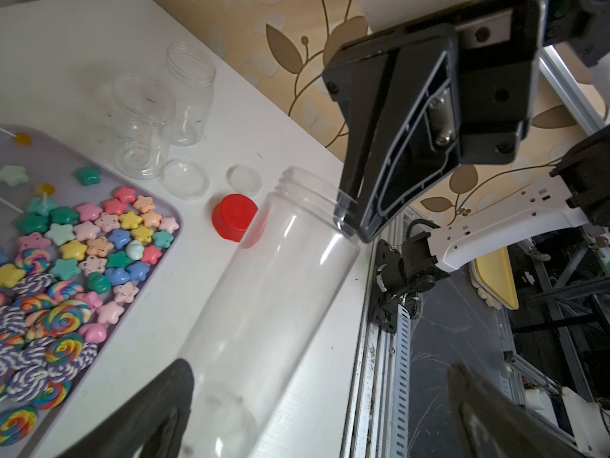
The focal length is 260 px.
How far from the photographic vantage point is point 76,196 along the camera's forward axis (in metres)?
0.330

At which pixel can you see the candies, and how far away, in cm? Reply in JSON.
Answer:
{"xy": [74, 258], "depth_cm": 29.9}

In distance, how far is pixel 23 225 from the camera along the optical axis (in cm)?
29.2

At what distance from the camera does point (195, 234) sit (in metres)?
0.389

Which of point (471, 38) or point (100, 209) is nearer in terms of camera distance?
point (471, 38)

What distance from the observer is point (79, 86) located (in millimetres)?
396

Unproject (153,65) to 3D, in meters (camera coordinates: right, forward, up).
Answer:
(-0.273, 0.483, 0.278)

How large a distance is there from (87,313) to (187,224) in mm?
148

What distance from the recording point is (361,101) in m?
0.133

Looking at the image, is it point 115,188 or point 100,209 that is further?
point 115,188

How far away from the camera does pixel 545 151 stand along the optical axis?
1.855ft

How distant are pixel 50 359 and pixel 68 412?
0.050 metres

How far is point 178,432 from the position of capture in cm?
8.8

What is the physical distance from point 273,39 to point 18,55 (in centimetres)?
42.7

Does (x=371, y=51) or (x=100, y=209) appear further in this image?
(x=100, y=209)

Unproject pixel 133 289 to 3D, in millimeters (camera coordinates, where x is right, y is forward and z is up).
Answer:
(-198, 312, -66)

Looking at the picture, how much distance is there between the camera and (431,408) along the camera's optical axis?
473 mm

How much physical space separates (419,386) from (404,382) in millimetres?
43
